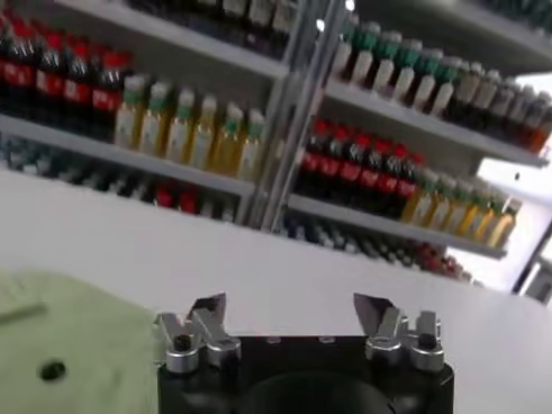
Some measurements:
[request] From this vantage point, how far off is the surface at (440, 81)?
A. 1.21 metres B. 0.55 metres C. 2.63 metres
[reply] A. 1.21 metres
[request] Determine the distance from the shirt at pixel (17, 343) to the surface at (374, 225).
A. 0.70 metres B. 1.12 metres
[reply] B. 1.12 metres
[request] how far is it the surface at (27, 26) to the surface at (440, 81)
A. 0.62 metres B. 1.25 metres
[reply] B. 1.25 metres
[request] Give the range difference of the surface at (498, 150) relative to the surface at (27, 26).
A. 0.11 metres B. 0.06 metres C. 0.03 metres D. 0.21 metres
[reply] D. 0.21 metres
[request] Which has the lower depth value, the surface at (374, 225) or the shirt at pixel (17, 343)?
A. the surface at (374, 225) B. the shirt at pixel (17, 343)
[reply] B. the shirt at pixel (17, 343)
[request] The surface at (256, 89) is less than 0.67 metres from camera, true?
A. Yes B. No
[reply] B. No
[request] What depth would a depth sensor at the camera report for the surface at (98, 206)?
A. 1.02 metres B. 0.73 metres C. 0.52 metres D. 0.37 metres
[reply] C. 0.52 metres
[request] Find the depth of the surface at (364, 128).
A. 1.06 metres B. 1.51 metres
[reply] B. 1.51 metres
